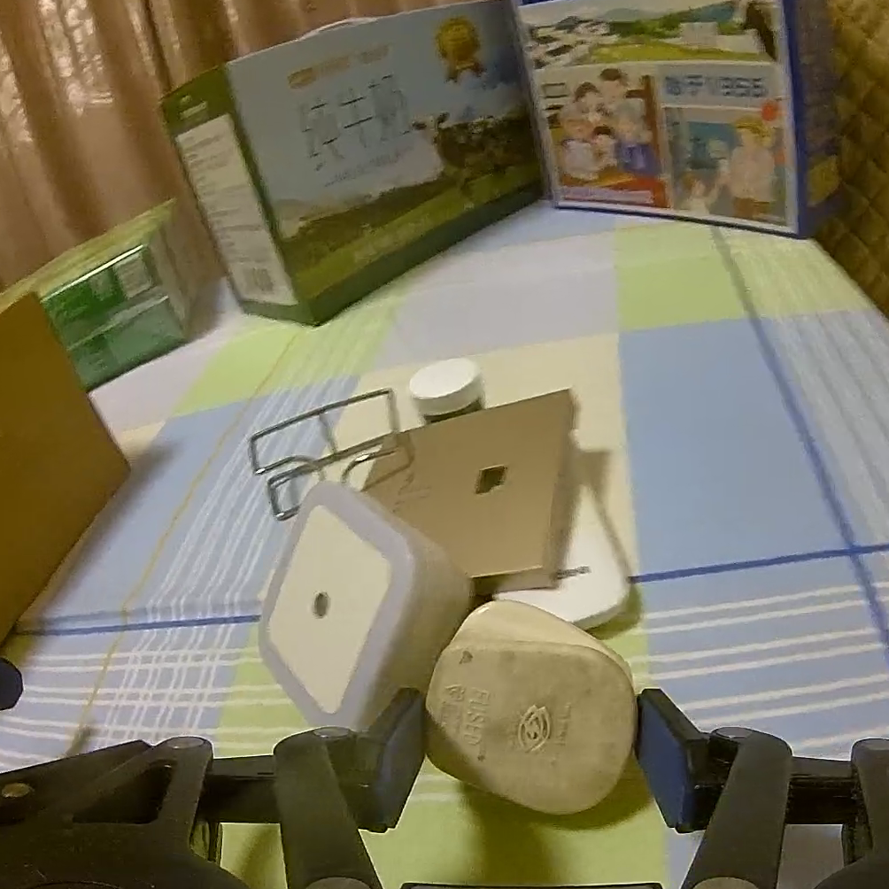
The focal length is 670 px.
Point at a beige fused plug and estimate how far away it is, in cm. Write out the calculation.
Location: (529, 705)
Endpoints: (436, 667), (630, 750)
Size in the image = sqrt((630 - 436)^2 + (750 - 667)^2) = 211 px
Actual size ≈ 4.4 cm
Distance = focal length * actual size / size in the image = 670 * 4.4 / 211 = 14.0 cm
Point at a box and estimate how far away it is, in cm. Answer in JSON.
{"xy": [676, 57], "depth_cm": 35.6}
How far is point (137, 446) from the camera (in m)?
0.369
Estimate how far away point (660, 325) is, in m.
0.342
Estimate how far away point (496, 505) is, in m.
0.225
